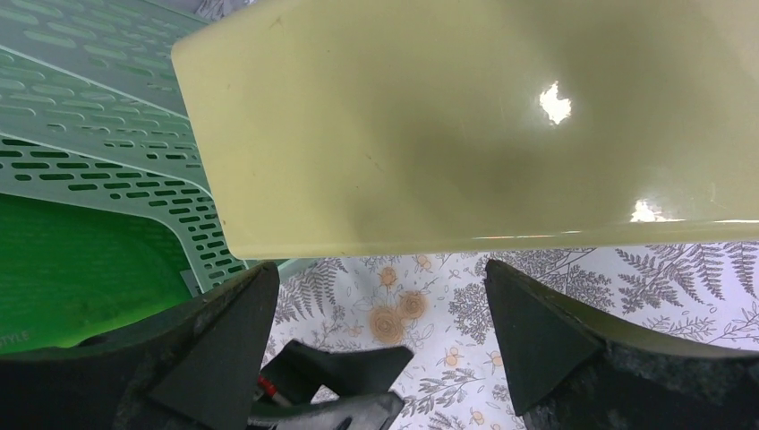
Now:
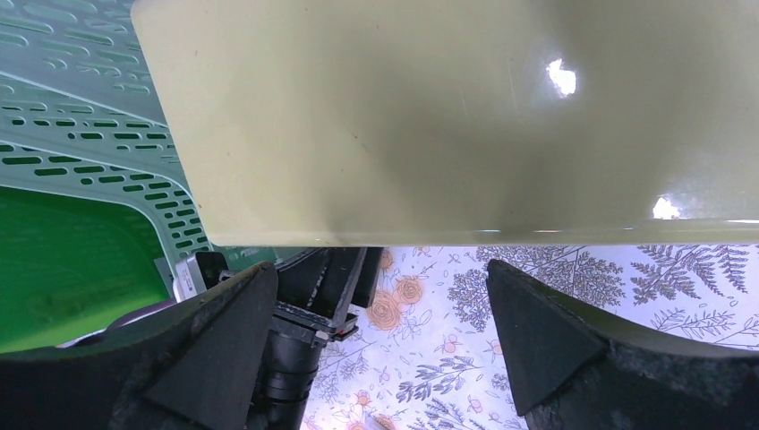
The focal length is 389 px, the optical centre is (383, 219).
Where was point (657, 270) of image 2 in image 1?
[642, 280]
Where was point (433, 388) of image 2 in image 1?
[436, 401]
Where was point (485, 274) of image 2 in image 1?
[483, 286]
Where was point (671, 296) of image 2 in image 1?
[656, 304]
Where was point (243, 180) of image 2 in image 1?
[265, 197]
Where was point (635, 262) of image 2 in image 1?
[622, 274]
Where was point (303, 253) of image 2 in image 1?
[311, 268]
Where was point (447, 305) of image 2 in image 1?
[449, 318]
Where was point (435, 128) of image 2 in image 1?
[439, 150]
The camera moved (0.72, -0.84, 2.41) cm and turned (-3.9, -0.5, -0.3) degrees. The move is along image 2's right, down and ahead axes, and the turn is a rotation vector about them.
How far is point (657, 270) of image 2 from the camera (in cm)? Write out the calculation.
Same point in image 1: (642, 280)
Lens distortion: small
With the camera's turn undone = (642, 280) rotated by (3.9, 0.5, 0.3) degrees = (644, 255)
Parallax in y = 255 - 270 = -15 px
Pixels from centre = 255 - 219 = 36 px
Depth = (focal length × move down - pixels from centre × move ahead) / parallax = (389 × (-0.84) - 36 × 2.41) / (-15) = (-326.76 - 86.76) / (-15) = -413.52 / (-15) = 27.6 cm
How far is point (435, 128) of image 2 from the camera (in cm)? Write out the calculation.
Same point in image 1: (439, 150)
Lens distortion: small
With the camera's turn undone = (439, 150) rotated by (3.9, 0.5, 0.3) degrees = (444, 123)
Parallax in x = 444 - 435 = 9 px, too small to triangulate
Depth by eye ≈ 15.3 cm
